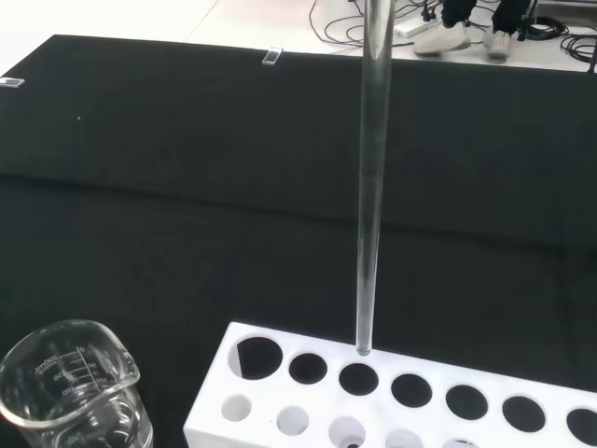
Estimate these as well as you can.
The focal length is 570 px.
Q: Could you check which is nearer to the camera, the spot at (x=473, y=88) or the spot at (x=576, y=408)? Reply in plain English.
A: The spot at (x=576, y=408) is closest.
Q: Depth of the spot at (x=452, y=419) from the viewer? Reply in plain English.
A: Looks like 29.5 cm.
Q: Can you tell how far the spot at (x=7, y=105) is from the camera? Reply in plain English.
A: Roughly 71.9 cm.
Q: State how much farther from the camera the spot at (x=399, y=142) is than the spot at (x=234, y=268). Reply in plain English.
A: About 13.4 cm further away.
